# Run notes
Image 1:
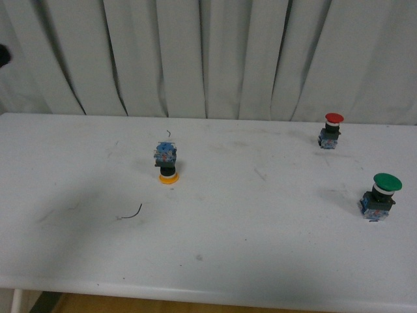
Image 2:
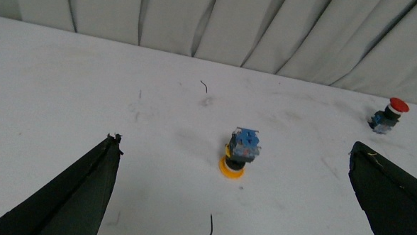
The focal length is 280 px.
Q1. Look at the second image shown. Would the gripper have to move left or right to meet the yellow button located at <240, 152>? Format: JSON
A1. {"value": "right"}

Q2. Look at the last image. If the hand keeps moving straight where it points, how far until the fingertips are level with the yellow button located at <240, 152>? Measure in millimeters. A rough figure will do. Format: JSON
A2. {"value_mm": 193}

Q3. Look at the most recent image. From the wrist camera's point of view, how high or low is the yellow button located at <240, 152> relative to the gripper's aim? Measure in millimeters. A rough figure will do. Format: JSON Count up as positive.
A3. {"up_mm": -198}

